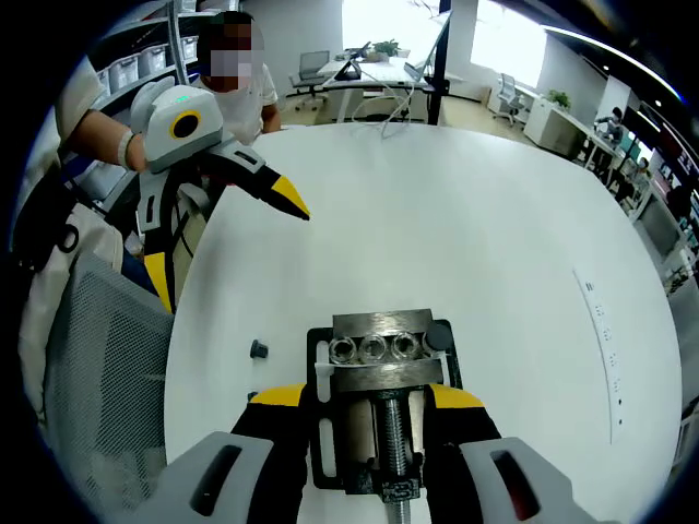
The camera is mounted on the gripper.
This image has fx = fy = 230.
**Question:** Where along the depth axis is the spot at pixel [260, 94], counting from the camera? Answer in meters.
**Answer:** 0.603 m

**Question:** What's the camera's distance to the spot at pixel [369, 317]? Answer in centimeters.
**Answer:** 17.8 cm

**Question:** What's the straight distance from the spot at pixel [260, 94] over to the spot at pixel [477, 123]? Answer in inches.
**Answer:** 109.3 in

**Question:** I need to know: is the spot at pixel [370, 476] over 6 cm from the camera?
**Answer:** yes

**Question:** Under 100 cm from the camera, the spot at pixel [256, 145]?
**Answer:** yes

